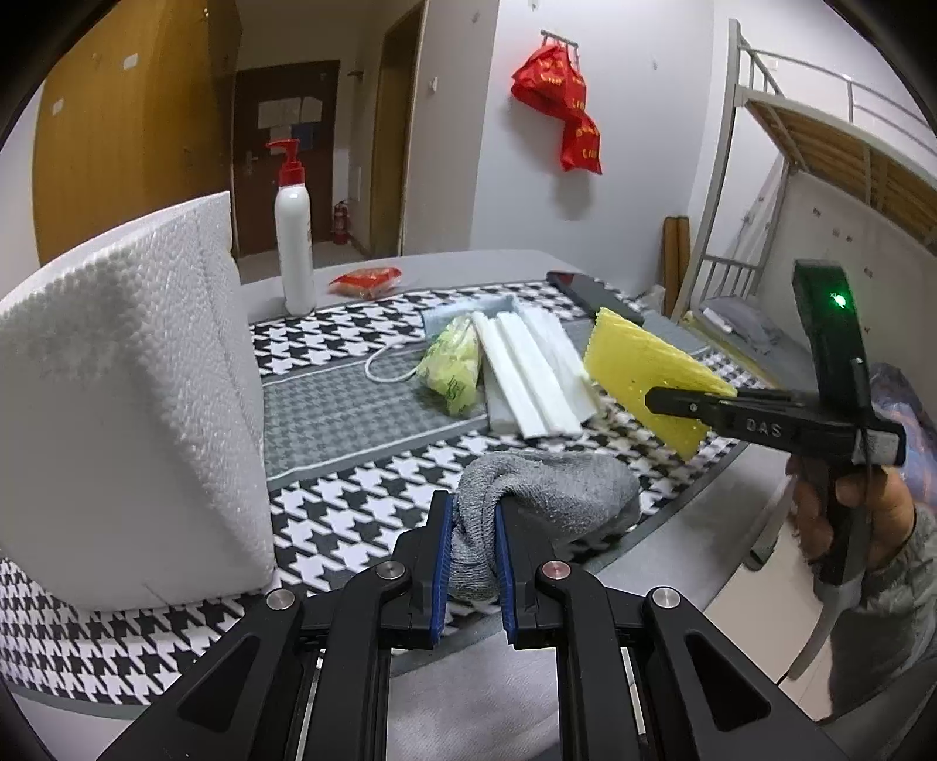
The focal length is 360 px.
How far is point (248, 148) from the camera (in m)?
2.295
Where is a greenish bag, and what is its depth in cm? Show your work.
Location: (451, 363)
Edges: (418, 378), (481, 358)
Size in the image = √((481 − 418)² + (378 − 358)²) = 66 px
Actual size ≈ 5.1 cm
Depth = focal length × actual size ÷ size in the image = 360 × 5.1 ÷ 66 = 27.8 cm
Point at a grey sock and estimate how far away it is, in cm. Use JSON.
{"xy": [551, 492], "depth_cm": 12.6}
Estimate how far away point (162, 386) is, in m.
0.072
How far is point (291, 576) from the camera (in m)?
0.153
